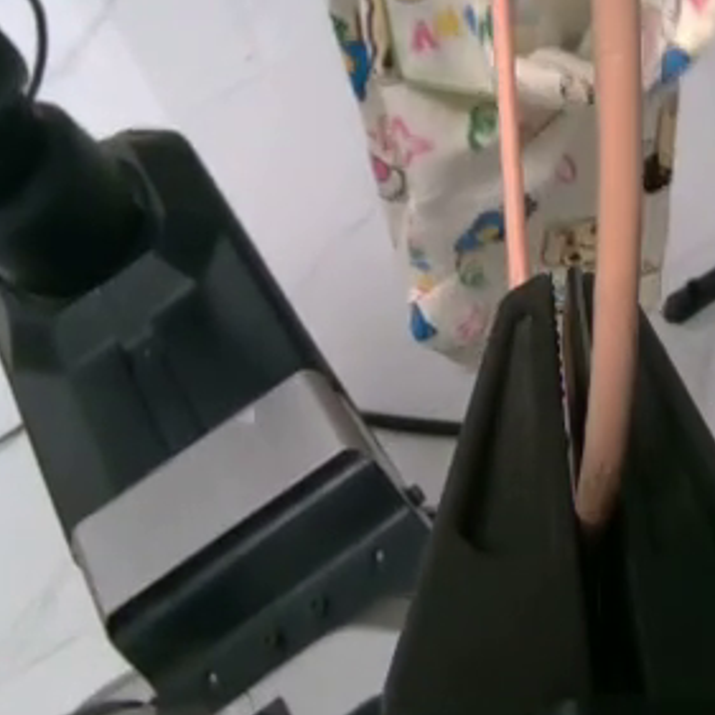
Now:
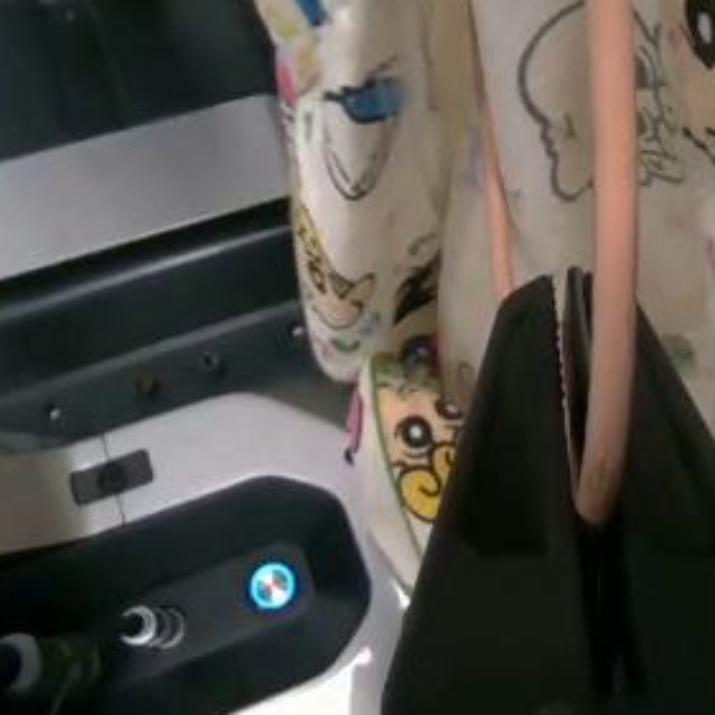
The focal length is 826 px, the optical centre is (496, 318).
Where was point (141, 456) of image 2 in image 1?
[278, 703]
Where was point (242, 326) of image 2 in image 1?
[337, 565]
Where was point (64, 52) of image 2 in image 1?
[149, 387]
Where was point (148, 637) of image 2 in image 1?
out of view
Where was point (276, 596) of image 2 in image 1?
out of view
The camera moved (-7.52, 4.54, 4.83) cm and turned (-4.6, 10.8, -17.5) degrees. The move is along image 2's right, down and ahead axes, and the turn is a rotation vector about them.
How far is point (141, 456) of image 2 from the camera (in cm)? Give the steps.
Match in image 1: (278, 703)
Lens distortion: small
Corrected for the turn = (278, 703) rotated by (4.6, -10.8, 17.5) degrees = (8, 543)
Parallax in x = 8 - 141 = -133 px
Pixels from centre = 8 - 496 = -488 px
Depth = (focal length * move right - pixels from centre * move ahead) / parallax = (826 * (-7.52) - (-488) * 4.83) / (-133) = (-6211.52 - (-2357.04)) / (-133) = -3854.48 / (-133) = 29.0 cm
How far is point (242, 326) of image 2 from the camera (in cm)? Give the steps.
Match in image 1: (337, 565)
Lens distortion: small
Corrected for the turn = (337, 565) rotated by (4.6, -10.8, 17.5) degrees = (113, 423)
Parallax in x = 113 - 242 = -129 px
Pixels from centre = 113 - 496 = -383 px
Depth = (focal length * move right - pixels from centre * move ahead) / parallax = (826 * (-7.52) - (-383) * 4.83) / (-129) = (-6211.52 - (-1849.89)) / (-129) = -4361.63 / (-129) = 33.8 cm
